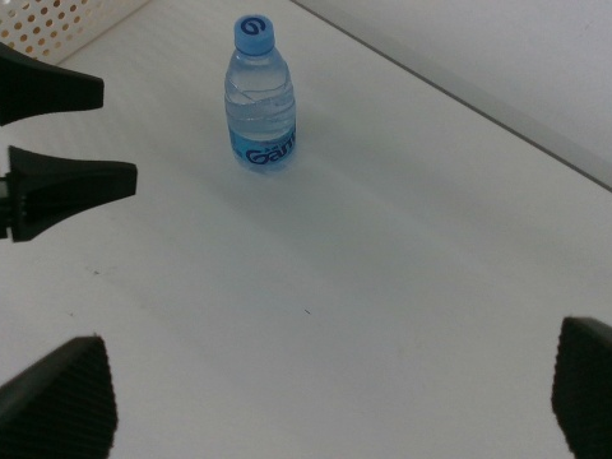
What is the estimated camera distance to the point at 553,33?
57.5 centimetres

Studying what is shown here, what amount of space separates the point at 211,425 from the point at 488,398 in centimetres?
22.6

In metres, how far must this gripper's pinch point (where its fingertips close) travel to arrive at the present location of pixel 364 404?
0.37

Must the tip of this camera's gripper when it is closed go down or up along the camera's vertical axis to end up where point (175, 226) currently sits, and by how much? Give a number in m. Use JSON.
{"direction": "up", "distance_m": 0.036}

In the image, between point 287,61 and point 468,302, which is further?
point 287,61

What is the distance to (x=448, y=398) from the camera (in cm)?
47.4

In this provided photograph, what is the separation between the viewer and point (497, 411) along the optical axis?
47.0cm

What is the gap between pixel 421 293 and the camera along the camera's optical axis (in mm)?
521

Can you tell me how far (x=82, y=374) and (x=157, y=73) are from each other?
0.57m

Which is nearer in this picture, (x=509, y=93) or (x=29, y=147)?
(x=29, y=147)

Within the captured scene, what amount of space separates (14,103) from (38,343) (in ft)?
0.70

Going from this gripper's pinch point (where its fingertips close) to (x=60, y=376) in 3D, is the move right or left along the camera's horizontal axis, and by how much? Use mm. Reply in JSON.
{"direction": "left", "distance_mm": 51}

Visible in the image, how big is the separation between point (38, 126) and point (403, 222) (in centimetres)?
38.0

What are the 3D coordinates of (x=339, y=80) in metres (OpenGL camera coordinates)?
(0.038, 0.167, -0.649)

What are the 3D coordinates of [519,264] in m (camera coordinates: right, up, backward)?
(0.200, -0.033, -0.542)

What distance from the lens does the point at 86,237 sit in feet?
1.74

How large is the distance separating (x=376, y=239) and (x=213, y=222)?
6.13 inches

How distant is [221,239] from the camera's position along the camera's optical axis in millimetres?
535

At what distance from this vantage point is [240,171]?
0.57 meters

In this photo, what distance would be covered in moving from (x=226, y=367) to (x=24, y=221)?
23.8 centimetres

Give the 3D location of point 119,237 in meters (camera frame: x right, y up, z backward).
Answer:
(-0.172, -0.008, -0.531)

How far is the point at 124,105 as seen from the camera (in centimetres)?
60.7

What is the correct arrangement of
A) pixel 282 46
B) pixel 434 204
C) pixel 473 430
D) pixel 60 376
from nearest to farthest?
pixel 60 376
pixel 473 430
pixel 434 204
pixel 282 46

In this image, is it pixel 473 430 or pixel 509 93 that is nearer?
pixel 473 430

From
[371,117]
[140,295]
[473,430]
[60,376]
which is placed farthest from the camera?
[371,117]

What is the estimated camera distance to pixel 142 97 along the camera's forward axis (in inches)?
24.14

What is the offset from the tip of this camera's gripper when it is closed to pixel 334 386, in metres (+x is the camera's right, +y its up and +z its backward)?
(0.017, -0.097, -0.355)
